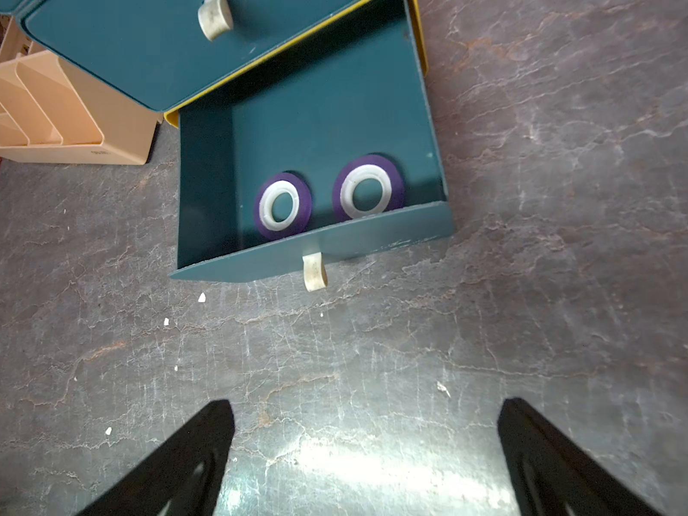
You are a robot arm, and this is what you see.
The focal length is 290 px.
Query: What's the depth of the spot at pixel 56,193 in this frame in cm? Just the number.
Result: 42.7
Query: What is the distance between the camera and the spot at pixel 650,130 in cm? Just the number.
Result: 15.3
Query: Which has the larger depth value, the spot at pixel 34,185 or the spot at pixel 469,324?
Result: spot at pixel 34,185
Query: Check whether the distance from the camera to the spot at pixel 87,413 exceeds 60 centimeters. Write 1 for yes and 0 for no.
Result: 0
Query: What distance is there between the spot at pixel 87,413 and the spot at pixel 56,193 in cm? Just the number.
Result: 29.2
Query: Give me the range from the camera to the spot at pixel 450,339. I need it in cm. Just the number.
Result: 18.1
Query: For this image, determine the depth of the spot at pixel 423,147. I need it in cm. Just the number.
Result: 20.5
